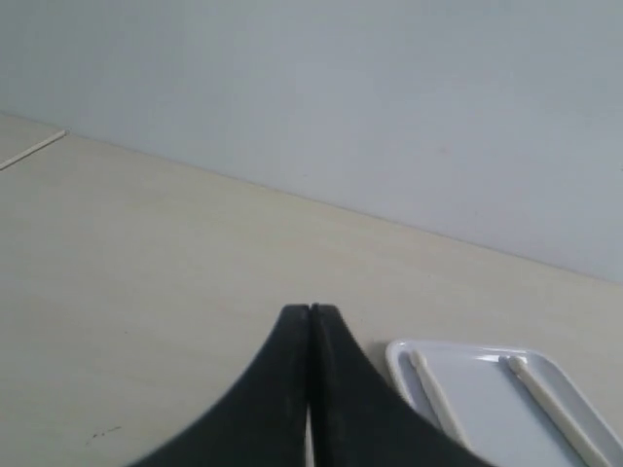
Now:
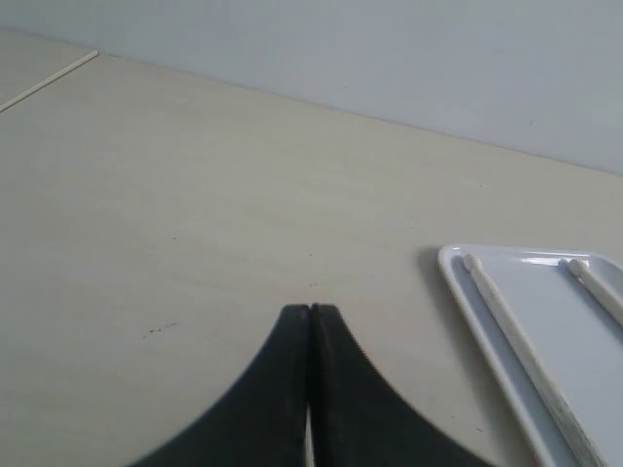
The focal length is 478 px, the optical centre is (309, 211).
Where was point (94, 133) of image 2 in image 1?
[54, 217]
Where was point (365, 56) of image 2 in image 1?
[324, 151]
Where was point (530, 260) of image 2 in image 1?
[472, 356]
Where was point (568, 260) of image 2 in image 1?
[508, 356]
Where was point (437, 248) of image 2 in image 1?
[385, 343]
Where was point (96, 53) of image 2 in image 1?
[64, 133]
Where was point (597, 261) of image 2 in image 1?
[534, 358]
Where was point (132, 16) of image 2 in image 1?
[104, 102]
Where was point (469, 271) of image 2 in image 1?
[415, 368]
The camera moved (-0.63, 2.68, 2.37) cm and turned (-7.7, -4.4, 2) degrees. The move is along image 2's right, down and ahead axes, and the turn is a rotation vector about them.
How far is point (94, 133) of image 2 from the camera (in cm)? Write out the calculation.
Match in image 1: (54, 217)
Lens distortion: small
Without the rotation = (54, 217) rotated by (7.7, 4.4, -2) degrees = (97, 161)
Parallax in y = 161 - 133 = 28 px
Pixels from centre = 161 - 211 = -50 px
Depth = (focal length * move down - pixels from centre * move ahead) / parallax = (478 * 2.68 - (-50) * 2.37) / 28 = (1281.04 - (-118.5)) / 28 = 1399.54 / 28 = 50.0 cm
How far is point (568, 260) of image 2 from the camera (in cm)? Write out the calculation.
Match in image 1: (508, 356)
Lens distortion: small
Without the rotation = (508, 356) rotated by (7.7, 4.4, -2) degrees = (550, 284)
Parallax in y = 284 - 260 = 24 px
Pixels from centre = 284 - 211 = 73 px
Depth = (focal length * move down - pixels from centre * move ahead) / parallax = (478 * 2.68 - 73 * 2.37) / 24 = (1281.04 - 173.01) / 24 = 1108.03 / 24 = 46.2 cm
